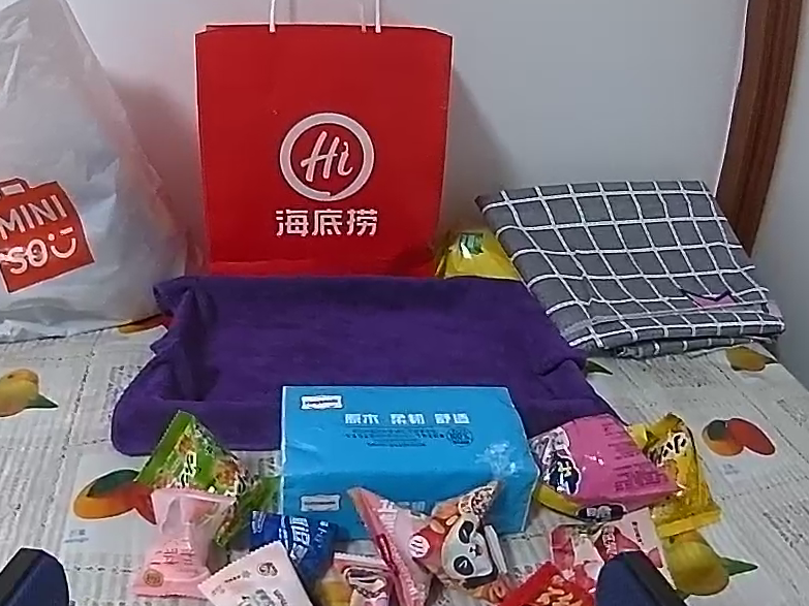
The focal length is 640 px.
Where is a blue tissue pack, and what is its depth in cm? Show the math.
Pixel: (415, 447)
Opposite edges: (282, 461), (534, 461)
Span in pixels = 534 - 282 = 252 px
True span ≈ 15.0 cm
Distance from the camera = focal length * true span / span in pixels = 640 * 15.0 / 252 = 38.1 cm
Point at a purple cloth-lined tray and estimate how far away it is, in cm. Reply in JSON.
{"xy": [243, 340], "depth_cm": 56.7}
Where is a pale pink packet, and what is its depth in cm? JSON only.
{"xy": [186, 516], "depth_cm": 35.3}
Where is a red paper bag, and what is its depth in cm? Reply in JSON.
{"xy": [323, 125], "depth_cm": 52.7}
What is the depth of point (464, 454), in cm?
36.7
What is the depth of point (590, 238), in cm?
65.3
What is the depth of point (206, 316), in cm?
57.5
